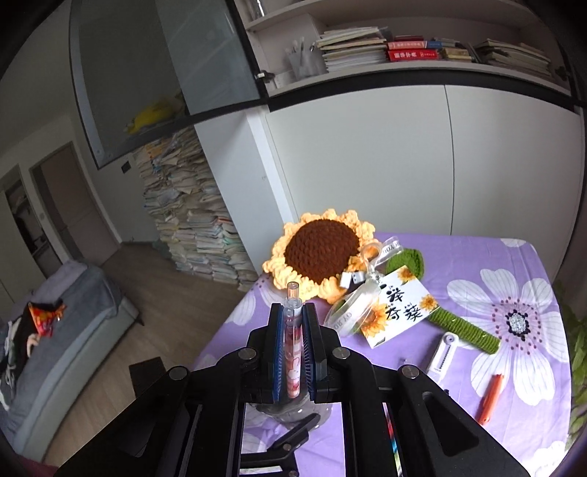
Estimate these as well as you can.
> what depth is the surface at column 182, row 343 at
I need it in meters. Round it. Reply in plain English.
In this image, the depth of the surface at column 182, row 343 is roughly 1.03 meters.
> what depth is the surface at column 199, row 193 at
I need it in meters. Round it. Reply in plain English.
In this image, the depth of the surface at column 199, row 193 is roughly 1.00 meters.
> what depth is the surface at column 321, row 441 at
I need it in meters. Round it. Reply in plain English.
In this image, the depth of the surface at column 321, row 441 is roughly 0.18 meters.
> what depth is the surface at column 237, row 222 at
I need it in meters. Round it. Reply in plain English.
In this image, the depth of the surface at column 237, row 222 is roughly 0.84 meters.
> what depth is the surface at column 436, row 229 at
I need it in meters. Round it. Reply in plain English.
In this image, the depth of the surface at column 436, row 229 is roughly 0.58 meters.
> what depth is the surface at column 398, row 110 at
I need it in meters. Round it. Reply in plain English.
In this image, the depth of the surface at column 398, row 110 is roughly 0.43 meters.
